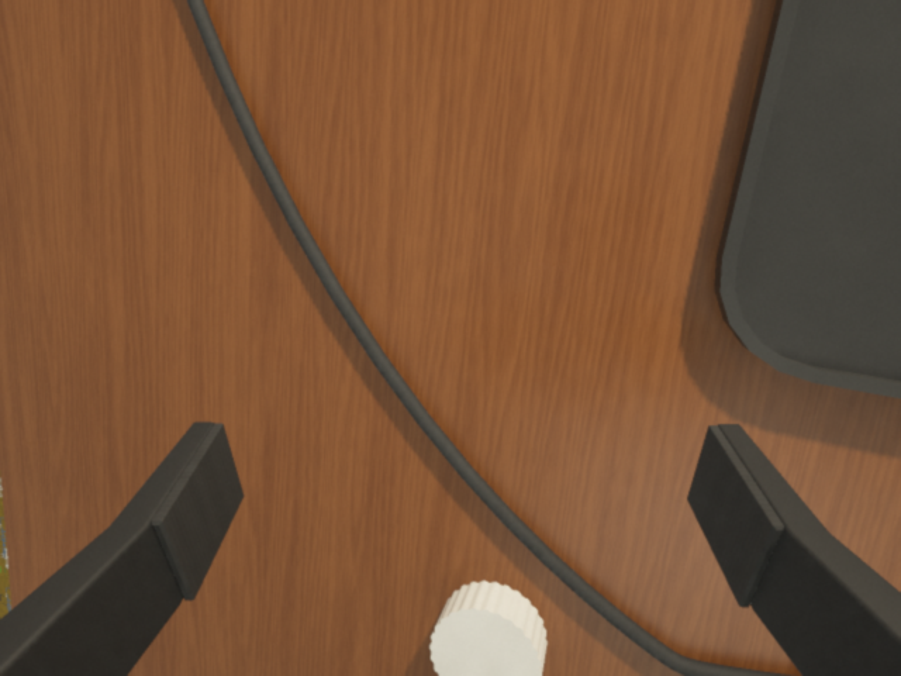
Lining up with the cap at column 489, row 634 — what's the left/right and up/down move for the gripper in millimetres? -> 12 mm to the right and 134 mm down, roughly.
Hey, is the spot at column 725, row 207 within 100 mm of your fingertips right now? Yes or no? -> No.
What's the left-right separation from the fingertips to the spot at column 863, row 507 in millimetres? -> That's 142 mm to the right.
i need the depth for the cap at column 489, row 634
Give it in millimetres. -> I'd estimate 215 mm.
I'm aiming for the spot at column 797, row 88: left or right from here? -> right
